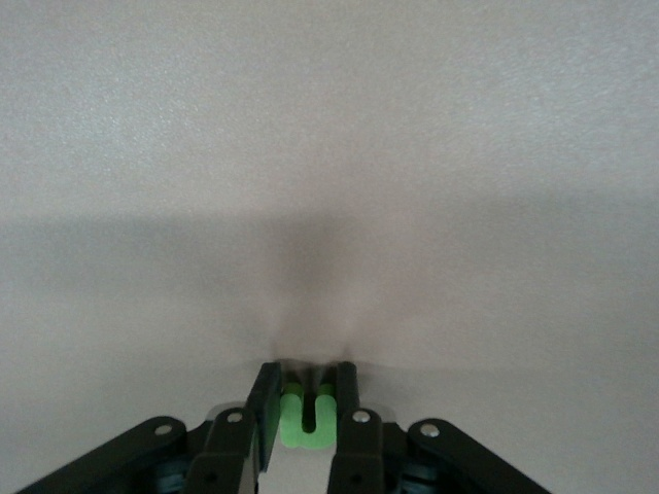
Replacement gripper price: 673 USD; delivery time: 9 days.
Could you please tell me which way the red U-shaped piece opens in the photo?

It's green, not red, and opens upward.

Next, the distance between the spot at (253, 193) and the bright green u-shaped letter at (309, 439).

9.3 cm.

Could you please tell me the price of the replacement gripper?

The replacement gripper costs 673 USD.

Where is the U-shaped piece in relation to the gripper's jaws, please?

The U-shaped piece is between the tips of the two jaws.

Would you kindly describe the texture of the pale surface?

It has a fine, slightly shimmery speckled texture.

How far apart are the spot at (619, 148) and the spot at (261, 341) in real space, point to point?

14.7 cm.

